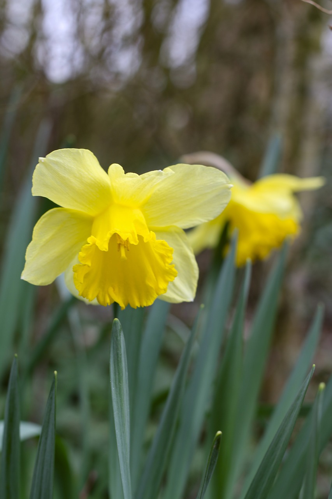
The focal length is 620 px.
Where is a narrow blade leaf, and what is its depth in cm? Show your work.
Position in the image: (255, 365)
Endpoints: (227, 494), (283, 247)
Span in the image = sqrt((283 - 227)^2 + (494 - 247)^2) = 253 px
Physical span: about 12.9 cm
Distance from the camera = focal length * physical span / span in the image = 620 * 12.9 / 253 = 31.6 cm
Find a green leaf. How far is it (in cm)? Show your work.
Position in the image: (146, 381)
Endpoints: (133, 488), (158, 299)
Span in the image = sqrt((158 - 133)^2 + (488 - 299)^2) = 191 px
Physical span: about 8.8 cm
Distance from the camera = focal length * physical span / span in the image = 620 * 8.8 / 191 = 28.6 cm
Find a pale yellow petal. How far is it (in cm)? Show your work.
Position in the image: (188, 197)
Endpoints: (144, 215), (229, 180)
Span in the image = sqrt((229 - 144)^2 + (215 - 180)^2) = 92 px
Physical span: about 3.7 cm
Distance from the camera = focal length * physical span / span in the image = 620 * 3.7 / 92 = 24.9 cm
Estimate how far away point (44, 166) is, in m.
0.232
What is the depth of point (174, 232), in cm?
26.2
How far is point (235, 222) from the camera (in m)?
0.371
